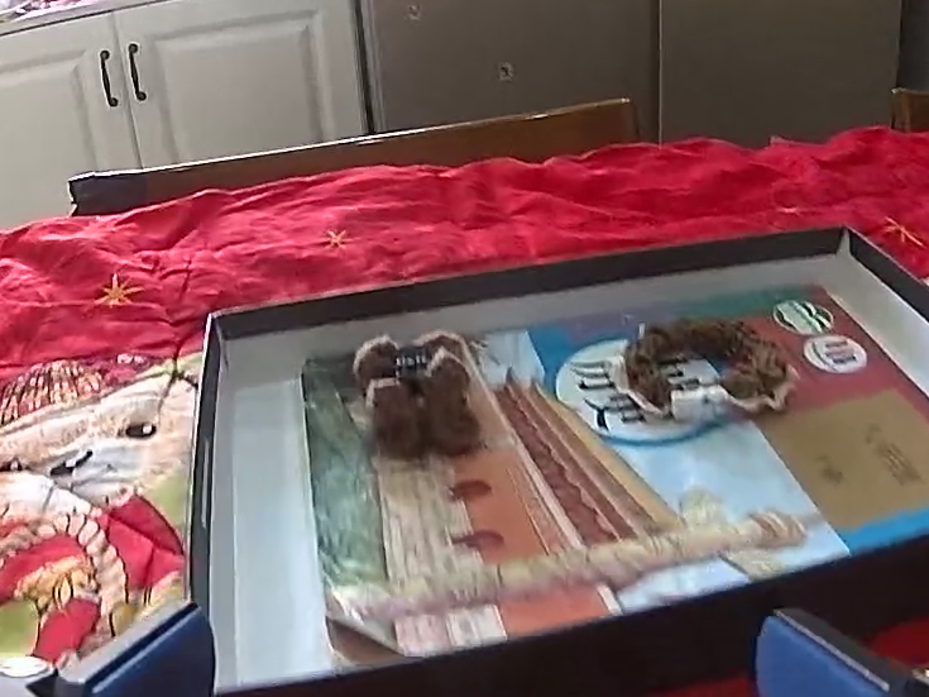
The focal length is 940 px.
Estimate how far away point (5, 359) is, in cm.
46.3
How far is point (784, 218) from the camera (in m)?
0.566
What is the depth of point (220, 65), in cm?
166.3
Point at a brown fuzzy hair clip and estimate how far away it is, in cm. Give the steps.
Location: (417, 386)
Edge pixels: (409, 344), (425, 455)
Size in the image = √((425 − 409)² + (455 − 344)²) = 112 px
Physical size ≈ 4.5 cm
Distance from the camera = focal length × physical size ÷ size in the image = 940 × 4.5 ÷ 112 = 37.8 cm
